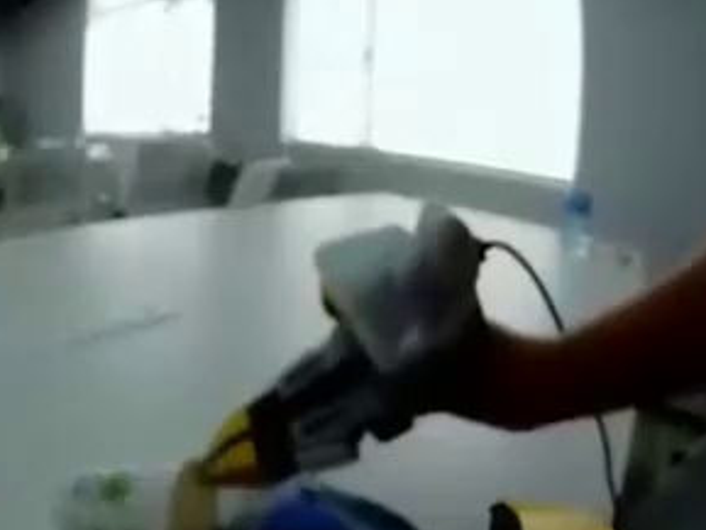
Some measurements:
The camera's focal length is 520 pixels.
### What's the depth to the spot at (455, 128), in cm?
258.8 cm

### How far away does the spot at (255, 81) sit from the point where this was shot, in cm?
314.4 cm

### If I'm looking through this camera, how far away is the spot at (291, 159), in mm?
3116 mm

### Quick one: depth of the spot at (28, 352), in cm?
49.2 cm

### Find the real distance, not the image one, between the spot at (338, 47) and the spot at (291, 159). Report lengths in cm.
74.6 cm

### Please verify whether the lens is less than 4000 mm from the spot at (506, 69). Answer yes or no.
yes

